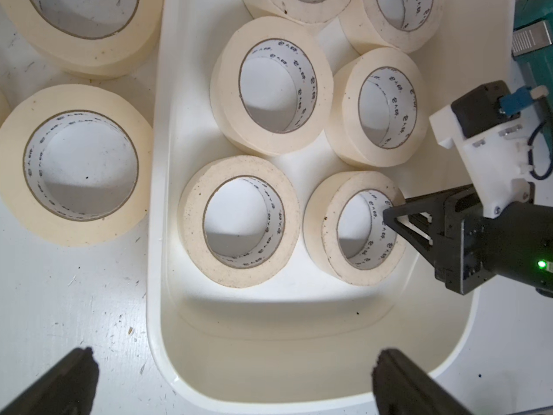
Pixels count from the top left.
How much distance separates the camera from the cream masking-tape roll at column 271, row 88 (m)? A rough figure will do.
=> 0.31 meters
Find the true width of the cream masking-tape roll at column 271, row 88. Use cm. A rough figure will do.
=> 12 centimeters
